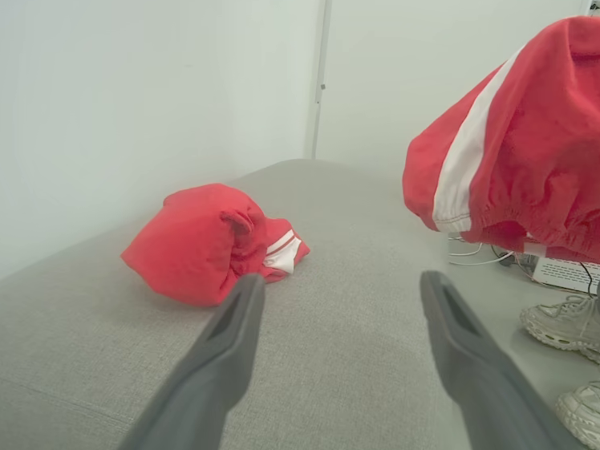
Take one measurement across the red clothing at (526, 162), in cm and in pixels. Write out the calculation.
Real span ≈ 15.7 cm
Edges: (499, 246), (575, 18)
Apparent span = √((575 − 499)² + (246 − 18)²) = 240 px
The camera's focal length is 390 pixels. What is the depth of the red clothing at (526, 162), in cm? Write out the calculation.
Distance from the camera = focal length × real span ÷ apparent span = 390 × 15.7 ÷ 240 = 25.5 cm
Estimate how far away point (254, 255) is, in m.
0.43
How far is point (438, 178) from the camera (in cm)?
29.6
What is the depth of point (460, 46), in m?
1.34
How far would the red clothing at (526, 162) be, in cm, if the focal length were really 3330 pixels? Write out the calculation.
Distance from the camera = focal length × real span ÷ apparent span = 3330 × 15.7 ÷ 240 = 217.8 cm
